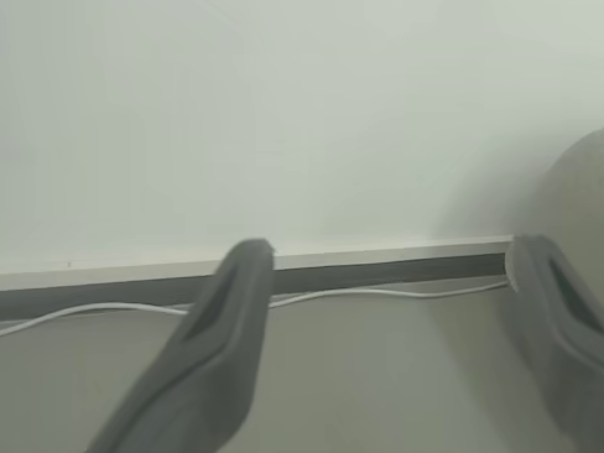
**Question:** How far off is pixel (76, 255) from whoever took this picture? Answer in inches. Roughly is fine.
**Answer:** Its depth is about 29 in.

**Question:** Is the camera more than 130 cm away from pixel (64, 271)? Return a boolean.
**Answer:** False

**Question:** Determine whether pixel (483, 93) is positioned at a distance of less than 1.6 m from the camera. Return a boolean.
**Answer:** True

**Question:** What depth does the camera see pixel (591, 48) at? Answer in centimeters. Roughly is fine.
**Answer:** Roughly 71 cm from the viewpoint.

